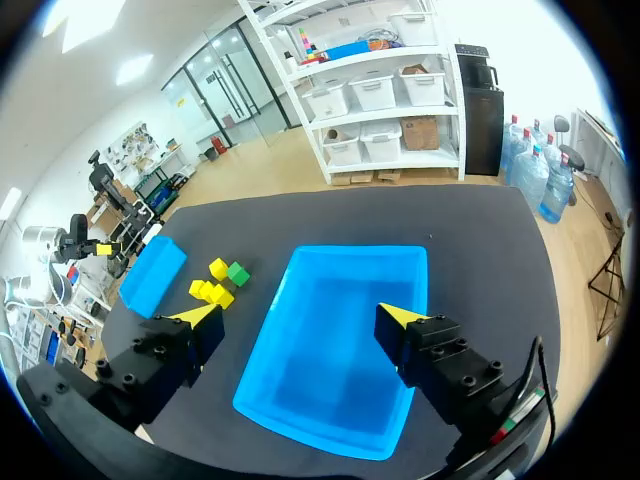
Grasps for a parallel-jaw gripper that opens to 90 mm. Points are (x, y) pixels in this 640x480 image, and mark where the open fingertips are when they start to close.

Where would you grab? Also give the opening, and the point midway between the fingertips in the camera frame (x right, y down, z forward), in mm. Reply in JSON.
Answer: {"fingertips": [[228, 284], [255, 270]], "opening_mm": 65, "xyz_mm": [-127, 84, 388]}

